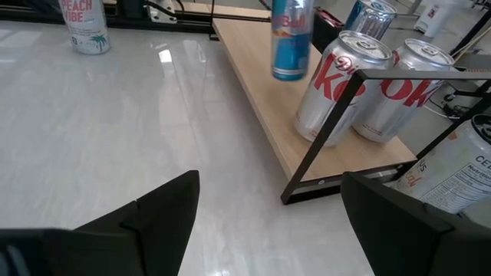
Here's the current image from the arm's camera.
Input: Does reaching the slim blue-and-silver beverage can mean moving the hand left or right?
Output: right
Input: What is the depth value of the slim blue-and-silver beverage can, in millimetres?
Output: 321
